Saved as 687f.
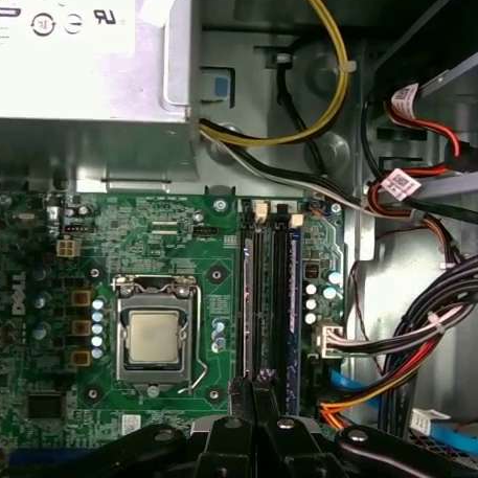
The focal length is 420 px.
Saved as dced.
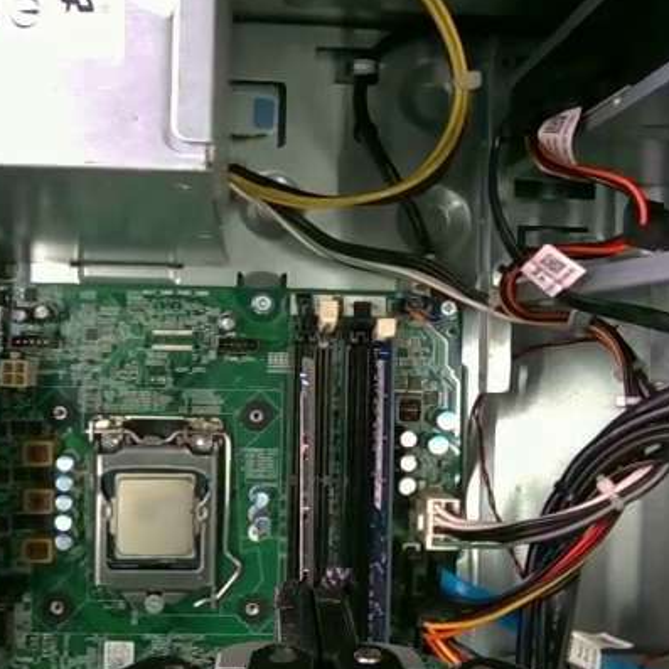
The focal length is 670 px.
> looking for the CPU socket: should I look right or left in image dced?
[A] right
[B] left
[B]
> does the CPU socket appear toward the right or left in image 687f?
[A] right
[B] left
[B]
